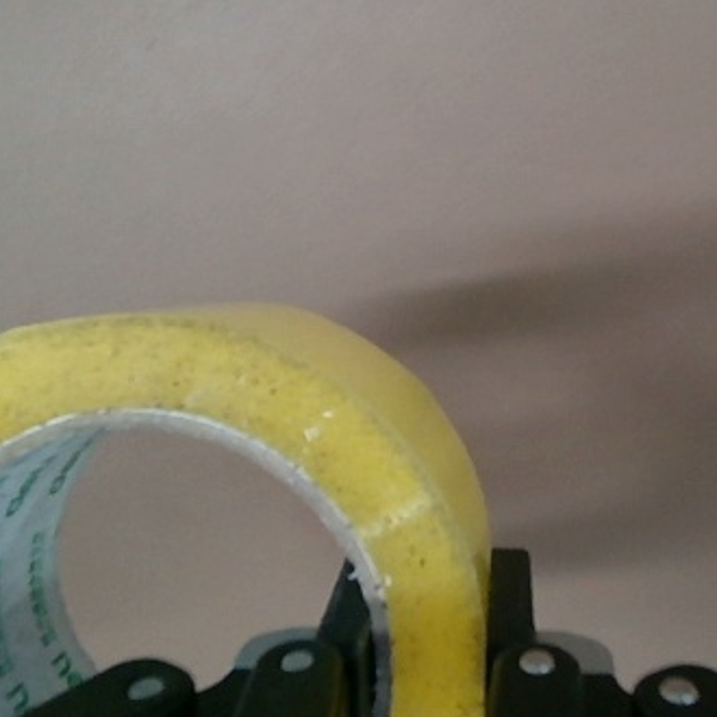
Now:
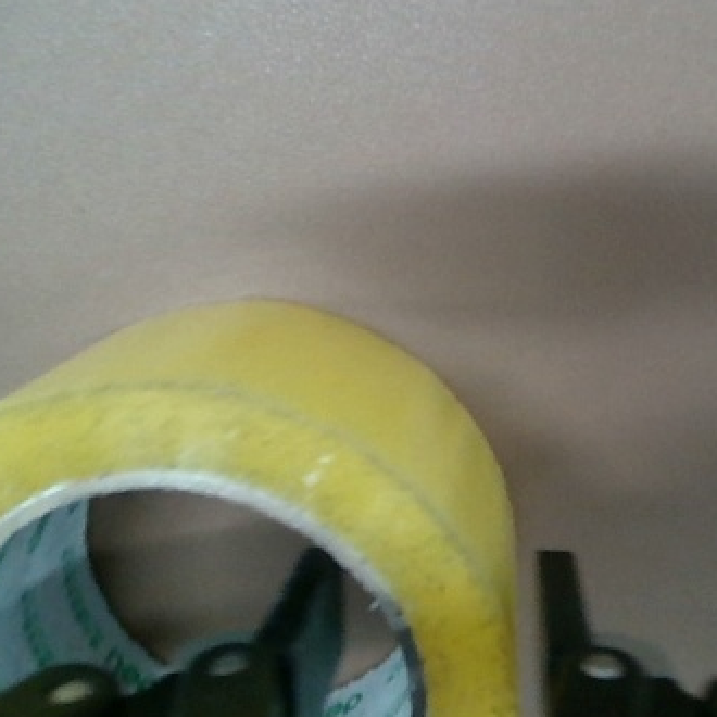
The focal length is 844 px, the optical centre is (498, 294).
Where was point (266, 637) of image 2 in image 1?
on the gripper
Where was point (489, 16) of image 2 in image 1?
[330, 200]
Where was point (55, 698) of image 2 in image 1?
on the gripper
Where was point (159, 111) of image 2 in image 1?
[159, 251]
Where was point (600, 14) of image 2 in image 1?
[388, 198]
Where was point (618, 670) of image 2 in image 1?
on the gripper
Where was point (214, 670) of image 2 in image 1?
on the gripper
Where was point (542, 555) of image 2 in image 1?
on the gripper
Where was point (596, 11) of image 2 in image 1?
[386, 197]
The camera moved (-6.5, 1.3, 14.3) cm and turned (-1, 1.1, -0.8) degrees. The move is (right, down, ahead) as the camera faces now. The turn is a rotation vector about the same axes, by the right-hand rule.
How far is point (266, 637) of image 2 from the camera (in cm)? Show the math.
In image 1: it moves with the camera, so can't triangulate
Depth ≈ 12.7 cm
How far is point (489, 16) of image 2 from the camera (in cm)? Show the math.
In image 1: (330, 200)
Lens distortion: small
With the camera's turn undone = (330, 200) rotated by (1, -1.1, 0.8) degrees = (314, 182)
Shift in x = 314 − 489 = -175 px
Pixels from centre = 314 − 498 = -184 px
Depth = (focal length × move right − pixels from centre × move ahead) ÷ shift = (844 × (-6.5) − (-184) × 14.3) ÷ (-175) = (-5486 − (-2631.2)) ÷ (-175) = -2854.8 ÷ (-175) = 16.3 cm
